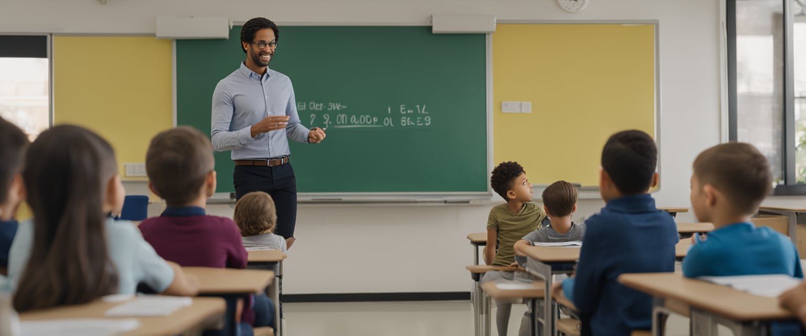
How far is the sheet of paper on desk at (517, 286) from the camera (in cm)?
269.1
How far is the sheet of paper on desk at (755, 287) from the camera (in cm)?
166.8
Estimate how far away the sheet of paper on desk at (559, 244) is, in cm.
285.7
